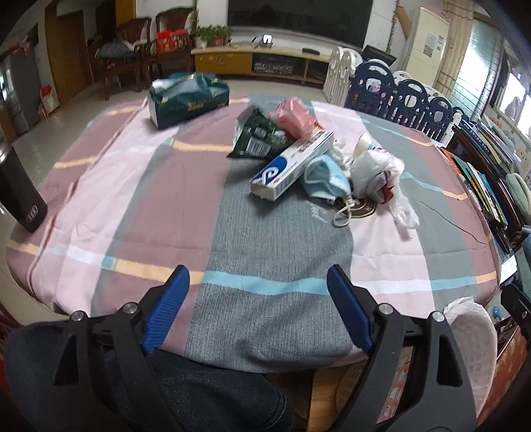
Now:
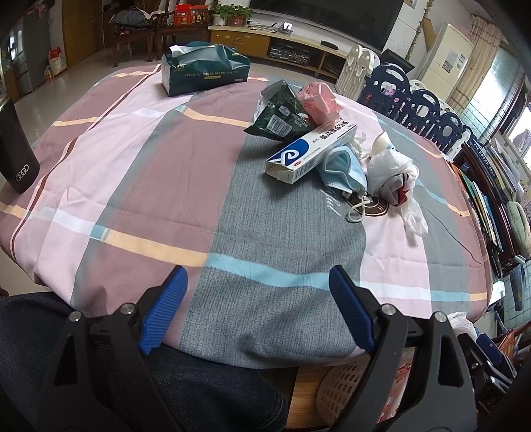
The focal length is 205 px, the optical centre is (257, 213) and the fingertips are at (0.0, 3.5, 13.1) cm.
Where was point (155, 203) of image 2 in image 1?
[155, 232]
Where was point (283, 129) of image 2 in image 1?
[262, 149]
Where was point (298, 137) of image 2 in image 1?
[278, 154]
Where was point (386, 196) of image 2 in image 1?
[372, 196]
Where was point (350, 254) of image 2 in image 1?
[337, 257]
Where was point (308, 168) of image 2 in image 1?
[289, 183]
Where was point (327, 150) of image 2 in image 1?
[305, 162]
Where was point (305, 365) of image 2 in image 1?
[312, 368]
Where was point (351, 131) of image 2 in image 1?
[328, 140]
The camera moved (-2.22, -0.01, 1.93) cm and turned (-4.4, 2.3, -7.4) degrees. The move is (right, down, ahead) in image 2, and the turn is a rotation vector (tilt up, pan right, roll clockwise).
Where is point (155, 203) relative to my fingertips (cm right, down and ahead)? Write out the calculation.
Same point in image 1: (155, 232)
Lens distortion: too large to triangulate
Depth ≈ 18.5 cm
Right of the camera ≈ -10.1 cm
Down from the camera ≈ -1.0 cm
From the fingertips = (right, down, depth) - fingertips = (-10.1, -1.0, 18.5) - (0.0, 3.5, 13.1) = (-10.1, -4.5, 5.4) cm
Between the fingers? no
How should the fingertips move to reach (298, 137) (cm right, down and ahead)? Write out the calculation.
Same point in image 1: (278, 154)
Lens distortion: too large to triangulate
Depth ≈ 23.9 cm
Right of the camera ≈ 5.2 cm
Down from the camera ≈ -9.5 cm
From the fingertips = (right, down, depth) - fingertips = (5.2, -9.5, 23.9) - (0.0, 3.5, 13.1) = (5.2, -13.0, 10.8) cm
Between the fingers? no
